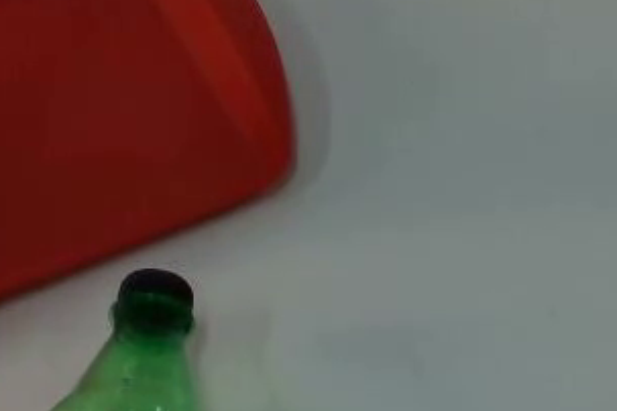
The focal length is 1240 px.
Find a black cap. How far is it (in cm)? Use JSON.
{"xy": [153, 300], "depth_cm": 47.8}
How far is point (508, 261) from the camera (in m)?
0.537
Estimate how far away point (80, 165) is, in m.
0.592
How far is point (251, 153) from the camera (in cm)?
58.8
